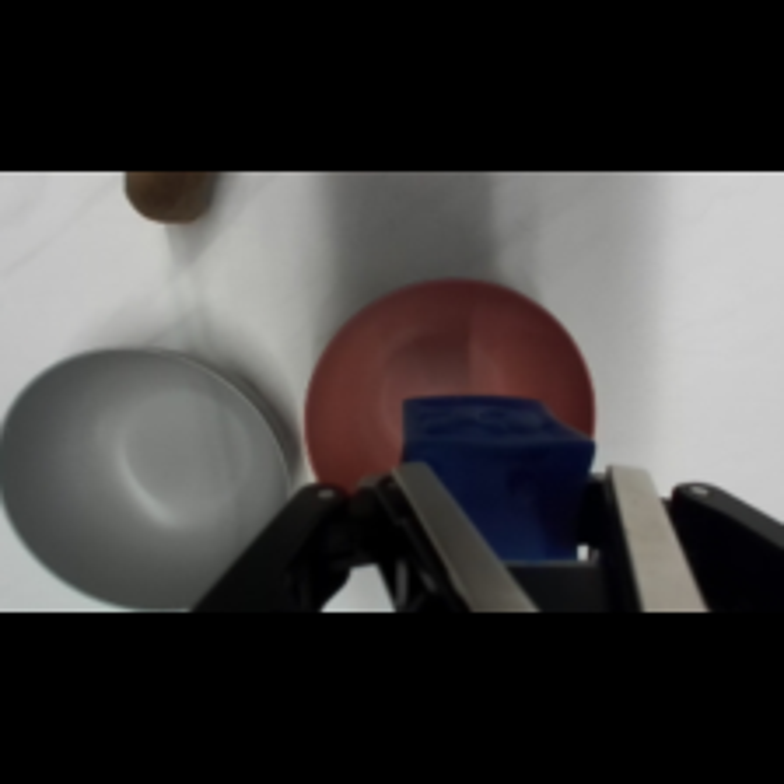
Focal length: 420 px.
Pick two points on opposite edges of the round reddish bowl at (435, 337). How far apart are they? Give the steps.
Real span ≈ 15.9 cm
Opposite edges: (309, 404), (575, 344)
Span in the image = sqrt((575 - 309)^2 + (404 - 344)^2) = 273 px
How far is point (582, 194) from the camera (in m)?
0.278
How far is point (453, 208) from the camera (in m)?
0.278
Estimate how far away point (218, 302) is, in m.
0.289
